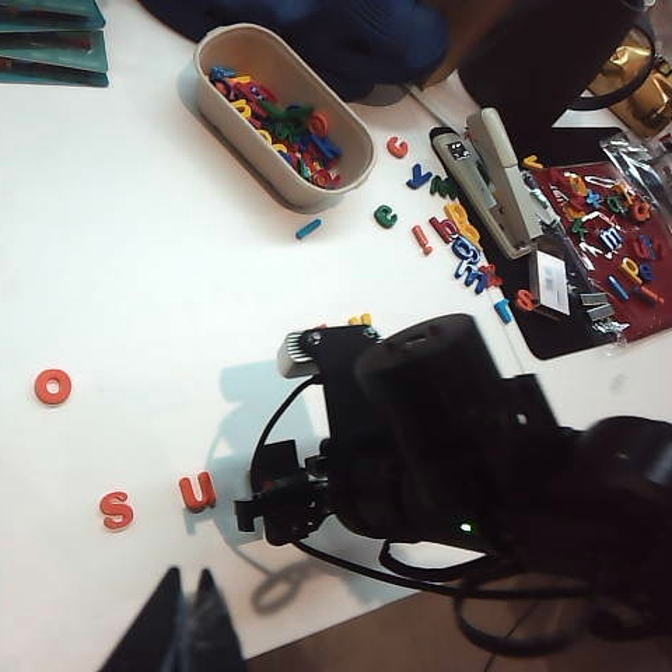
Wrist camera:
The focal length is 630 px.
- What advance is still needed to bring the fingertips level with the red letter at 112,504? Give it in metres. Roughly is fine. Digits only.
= 0.25
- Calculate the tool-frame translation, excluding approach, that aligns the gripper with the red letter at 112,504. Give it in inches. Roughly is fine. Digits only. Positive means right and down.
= [-3, 9]
